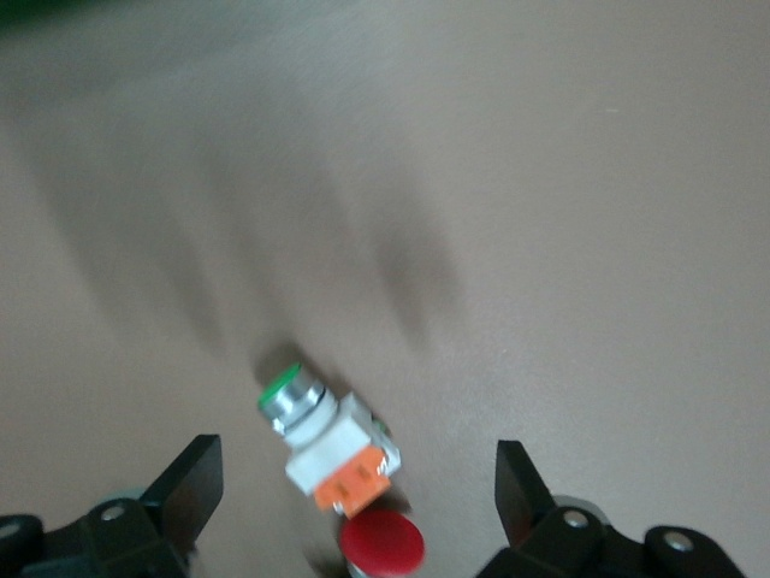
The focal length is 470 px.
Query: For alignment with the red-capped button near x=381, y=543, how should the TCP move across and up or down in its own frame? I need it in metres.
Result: The gripper should go 0.007 m to the right and 0.052 m down.
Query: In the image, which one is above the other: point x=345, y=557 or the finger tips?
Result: The finger tips appear above point x=345, y=557 in the image.
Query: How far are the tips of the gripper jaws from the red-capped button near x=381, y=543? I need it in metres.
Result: 0.064 m away.
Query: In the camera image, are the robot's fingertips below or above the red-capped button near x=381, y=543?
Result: In the camera image, the robot's fingertips are above the red-capped button near x=381, y=543.
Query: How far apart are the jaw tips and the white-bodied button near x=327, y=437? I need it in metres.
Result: About 0.029 m straight-line.
